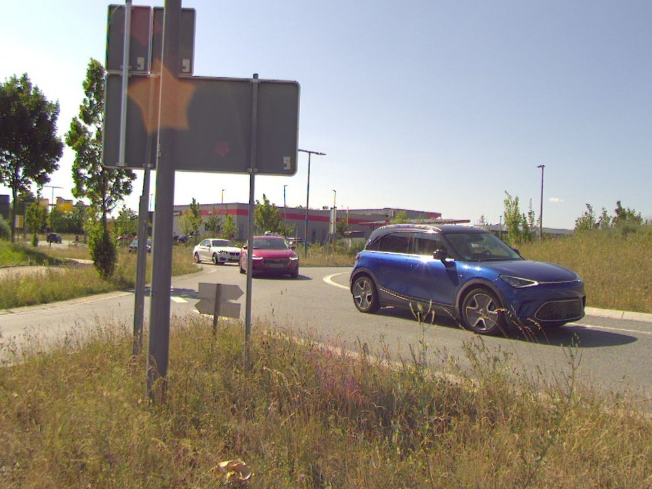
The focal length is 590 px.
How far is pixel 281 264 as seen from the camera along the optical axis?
816 inches

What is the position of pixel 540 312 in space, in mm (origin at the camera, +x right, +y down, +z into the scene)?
(3197, 971, 9263)

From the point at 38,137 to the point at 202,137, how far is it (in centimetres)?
2378

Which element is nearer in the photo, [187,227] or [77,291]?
[77,291]

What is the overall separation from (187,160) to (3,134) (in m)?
23.4

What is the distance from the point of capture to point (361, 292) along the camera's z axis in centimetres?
1128

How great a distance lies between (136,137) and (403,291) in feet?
19.7

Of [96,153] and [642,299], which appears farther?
[642,299]

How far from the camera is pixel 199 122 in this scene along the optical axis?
220 inches

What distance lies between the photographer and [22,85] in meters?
25.3

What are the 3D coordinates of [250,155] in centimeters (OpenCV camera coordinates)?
(-74, -83, 564)

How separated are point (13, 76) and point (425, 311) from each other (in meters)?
25.0

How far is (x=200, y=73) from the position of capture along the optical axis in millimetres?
5565

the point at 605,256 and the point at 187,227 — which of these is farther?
the point at 187,227

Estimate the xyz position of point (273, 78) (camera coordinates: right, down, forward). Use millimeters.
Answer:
(-519, -1566, 5689)

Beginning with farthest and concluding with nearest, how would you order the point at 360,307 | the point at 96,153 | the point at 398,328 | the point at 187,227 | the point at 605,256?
the point at 187,227 → the point at 605,256 → the point at 360,307 → the point at 398,328 → the point at 96,153

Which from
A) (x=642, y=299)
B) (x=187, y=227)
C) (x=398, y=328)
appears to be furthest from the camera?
(x=187, y=227)

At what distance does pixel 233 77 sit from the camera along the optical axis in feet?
18.5

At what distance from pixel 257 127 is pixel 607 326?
22.6 ft

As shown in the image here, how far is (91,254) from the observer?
16.5 metres

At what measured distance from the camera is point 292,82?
568 centimetres

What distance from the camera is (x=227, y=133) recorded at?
5.64 metres

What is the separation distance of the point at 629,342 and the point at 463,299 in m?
2.20
